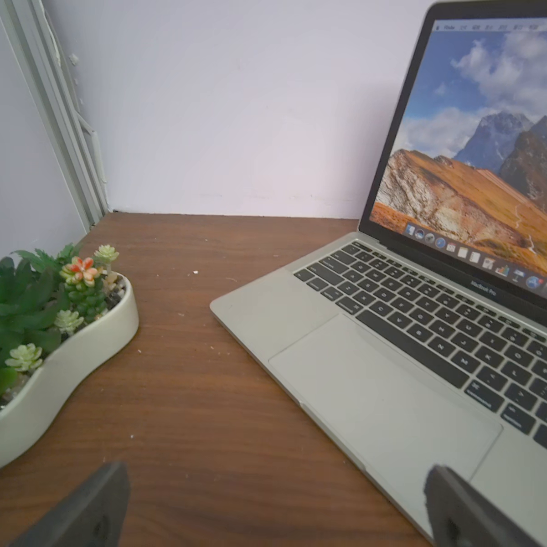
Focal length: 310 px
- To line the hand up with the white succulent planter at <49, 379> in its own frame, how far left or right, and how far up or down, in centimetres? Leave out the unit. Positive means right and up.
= -15.4, -5.6
